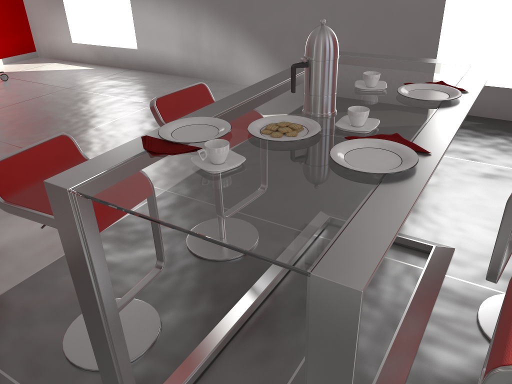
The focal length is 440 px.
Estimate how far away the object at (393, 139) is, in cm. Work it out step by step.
Opposite edges: (345, 136), (429, 152)
Real size ~ 23.5 cm
Size in the image = sqrt((429 - 345)**2 + (152 - 136)**2) = 86 px
Distance = focal length * real size / size in the image = 440 * 23.5 / 86 = 120.2 cm
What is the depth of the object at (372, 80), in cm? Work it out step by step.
Opposite edges: (363, 76), (380, 76)
Real size ~ 6.3 cm
Size in the image = 380 - 363 = 17 px
Distance = focal length * real size / size in the image = 440 * 6.3 / 17 = 163.1 cm
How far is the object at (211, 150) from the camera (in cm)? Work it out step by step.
Opposite edges: (197, 151), (228, 151)
Real size ~ 7.7 cm
Size in the image = 228 - 197 = 31 px
Distance = focal length * real size / size in the image = 440 * 7.7 / 31 = 109.3 cm
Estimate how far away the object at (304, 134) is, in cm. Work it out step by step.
Opposite edges: (247, 128), (320, 128)
Real size ~ 21.6 cm
Size in the image = 320 - 247 = 73 px
Distance = focal length * real size / size in the image = 440 * 21.6 / 73 = 130.2 cm
